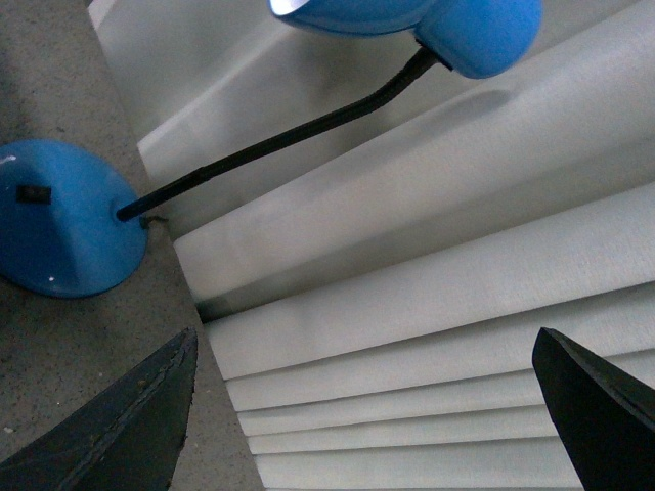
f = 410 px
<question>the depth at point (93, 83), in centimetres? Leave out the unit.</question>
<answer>42.3</answer>
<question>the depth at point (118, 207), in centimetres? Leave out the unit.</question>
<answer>37.0</answer>
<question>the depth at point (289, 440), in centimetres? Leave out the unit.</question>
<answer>40.5</answer>
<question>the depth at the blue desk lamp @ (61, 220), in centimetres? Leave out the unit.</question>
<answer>32.4</answer>
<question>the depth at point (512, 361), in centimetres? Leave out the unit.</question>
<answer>27.0</answer>
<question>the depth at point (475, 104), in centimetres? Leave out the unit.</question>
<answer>26.3</answer>
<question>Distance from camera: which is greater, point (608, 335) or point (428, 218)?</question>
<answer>point (428, 218)</answer>
